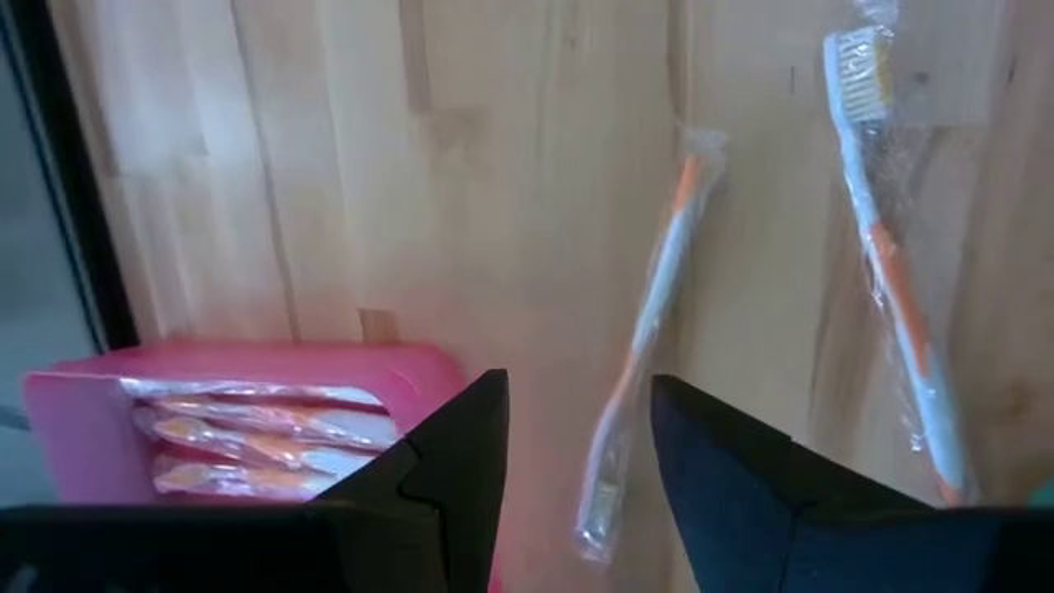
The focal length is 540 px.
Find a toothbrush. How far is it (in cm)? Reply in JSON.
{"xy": [704, 165], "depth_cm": 20.9}
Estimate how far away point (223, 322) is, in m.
0.323
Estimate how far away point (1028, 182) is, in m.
0.177
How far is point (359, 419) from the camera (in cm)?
23.8
